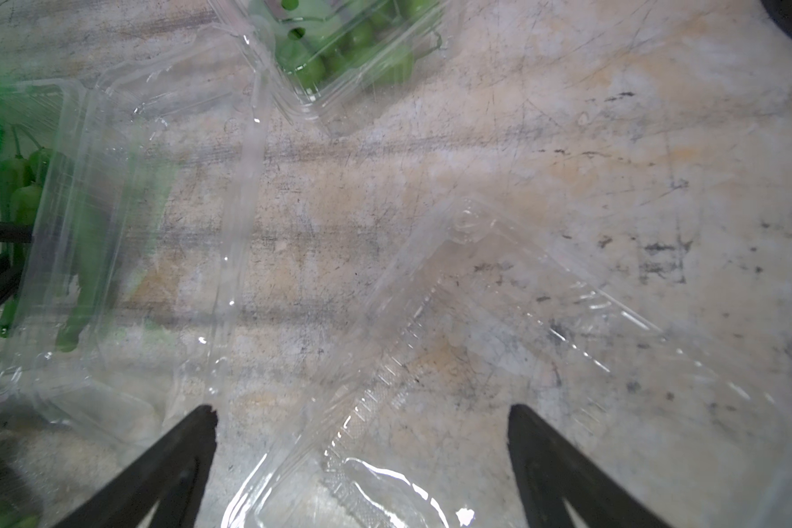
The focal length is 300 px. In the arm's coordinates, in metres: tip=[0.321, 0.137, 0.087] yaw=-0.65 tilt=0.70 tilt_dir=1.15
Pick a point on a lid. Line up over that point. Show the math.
Lid: at (119, 343)
Going straight down, the gripper lands at: (388, 384)
Error right in the picture ≈ -0.187 m
Error up in the picture ≈ 0.018 m
Picture right, in the arm's axes = (cos(yaw), sin(yaw)) = (cos(-0.65), sin(-0.65)) = (0.796, -0.605)
Picture up, in the arm's axes = (-sin(yaw), cos(yaw)) = (0.605, 0.796)
Move = error right × picture right + error up × picture up = -0.187 × (0.796, -0.605) + 0.018 × (0.605, 0.796) = (-0.138, 0.127) m
Target = tip + move = (0.321, 0.137) + (-0.138, 0.127) = (0.183, 0.264) m
Distance to move = √((-0.138)² + 0.127²) = 0.188 m
Lined up to begin with (within 0.02 m)? 0.188 ≥ 0.02, so no
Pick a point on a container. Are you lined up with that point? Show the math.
Container: at (488, 326)
Going straight down, the gripper lands at: (388, 384)
Error right in the picture ≈ 0.056 m
Error up in the picture ≈ 0.031 m
Picture right, in the arm's axes = (cos(yaw), sin(yaw)) = (cos(-0.65), sin(-0.65)) = (0.796, -0.605)
Picture up, in the arm's axes = (-sin(yaw), cos(yaw)) = (0.605, 0.796)
Move = error right × picture right + error up × picture up = 0.056 × (0.796, -0.605) + 0.031 × (0.605, 0.796) = (0.063, -0.009) m
Target = tip + move = (0.321, 0.137) + (0.063, -0.009) = (0.384, 0.128) m
Distance to move = √(0.063² + (-0.009)²) = 0.064 m
Lined up (within 0.02 m)? 0.064 ≥ 0.02, so no
